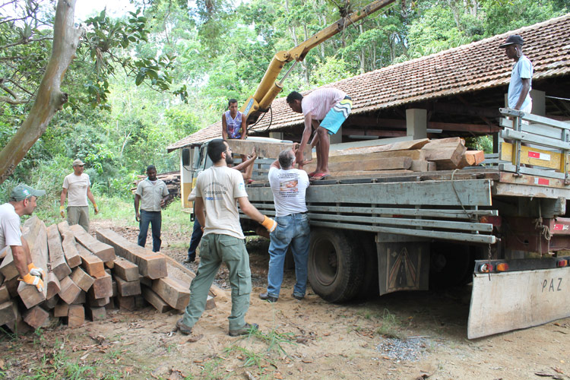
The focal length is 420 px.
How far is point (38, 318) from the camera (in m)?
3.846
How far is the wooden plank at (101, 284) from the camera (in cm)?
418.9
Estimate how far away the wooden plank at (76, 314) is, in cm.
409.8
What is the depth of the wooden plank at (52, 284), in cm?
386.2
